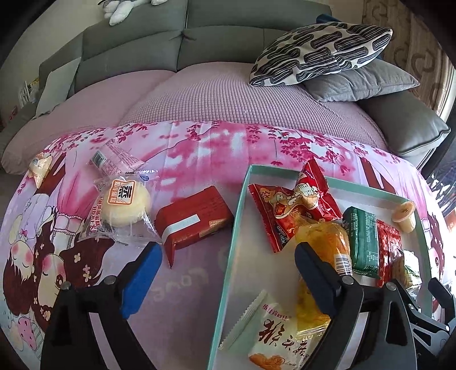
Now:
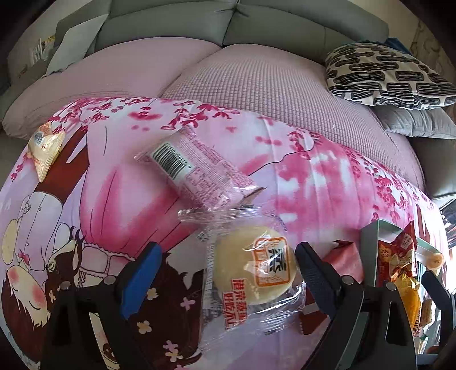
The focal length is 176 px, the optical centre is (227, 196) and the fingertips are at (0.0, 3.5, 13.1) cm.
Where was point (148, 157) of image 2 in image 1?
[90, 160]
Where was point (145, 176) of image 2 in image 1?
[92, 172]
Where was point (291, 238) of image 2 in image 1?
[168, 194]
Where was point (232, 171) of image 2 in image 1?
[125, 156]
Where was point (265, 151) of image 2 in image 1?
[163, 143]
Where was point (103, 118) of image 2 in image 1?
[75, 146]
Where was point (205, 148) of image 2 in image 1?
[114, 148]
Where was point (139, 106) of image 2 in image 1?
[97, 135]
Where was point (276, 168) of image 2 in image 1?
[167, 152]
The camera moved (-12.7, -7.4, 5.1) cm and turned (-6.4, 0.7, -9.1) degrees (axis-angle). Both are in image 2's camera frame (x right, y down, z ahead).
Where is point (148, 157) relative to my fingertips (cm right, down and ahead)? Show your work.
Same point in image 1: (90, 160)
Lens distortion: too large to triangulate
Depth by eye ≈ 14.0 cm
Right of the camera ≈ -6.9 cm
Down from the camera ≈ -3.4 cm
From the fingertips = (right, down, depth) - fingertips = (-6.9, -3.4, 14.0) - (0.0, 3.5, 13.1) = (-6.9, -6.9, 0.9) cm
Between the fingers? no
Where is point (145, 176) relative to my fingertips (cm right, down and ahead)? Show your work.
Same point in image 1: (92, 172)
Lens distortion: too large to triangulate
Depth by eye ≈ 15.2 cm
Right of the camera ≈ -7.7 cm
Down from the camera ≈ -1.9 cm
From the fingertips = (right, down, depth) - fingertips = (-7.7, -1.9, 15.2) - (0.0, 3.5, 13.1) = (-7.7, -5.4, 2.1) cm
Between the fingers? no
